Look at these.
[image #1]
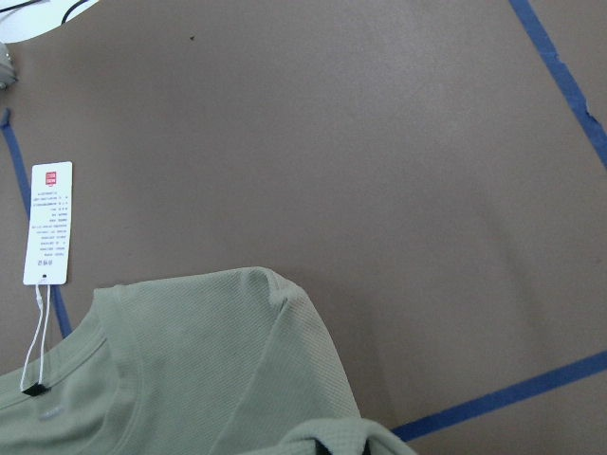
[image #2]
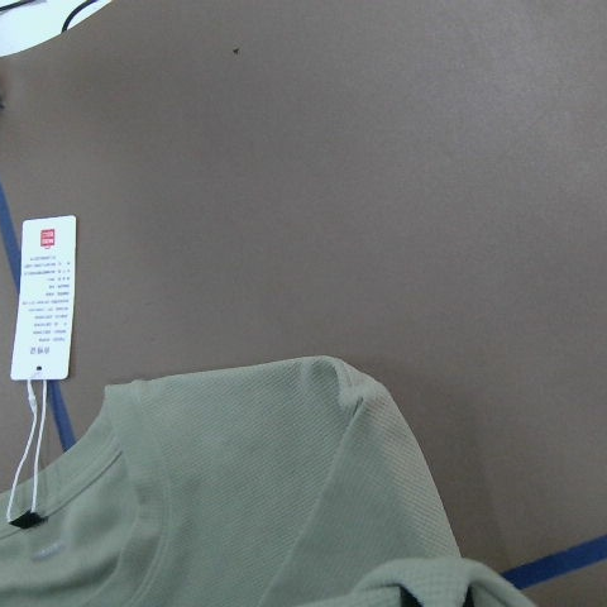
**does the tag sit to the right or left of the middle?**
Left

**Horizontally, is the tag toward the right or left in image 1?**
Left

